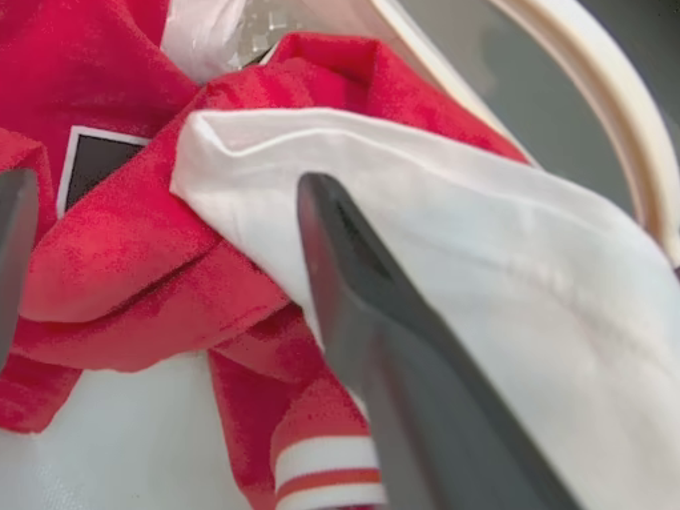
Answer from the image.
camera to pixel (265,60) distance pls
Report lengths in inches. No need to be exact. Leave out the unit.
Answer:
8
Can you tell me whether pixel (16,508) or pixel (512,172) is closer to the camera?
Answer:
pixel (512,172)
8 inches: is pixel (485,17) farther than that from the camera? Answer yes or no.
Answer:
yes
What's the camera depth reading for pixel (403,434)? Report lengths in inches. No need to be exact. Leave out the unit.
Answer:
3
Distance from camera to pixel (164,366) minus distance to pixel (421,216): what is it? Report lengths in inches. No need to be exact. Leave out the unit.
Answer:
3
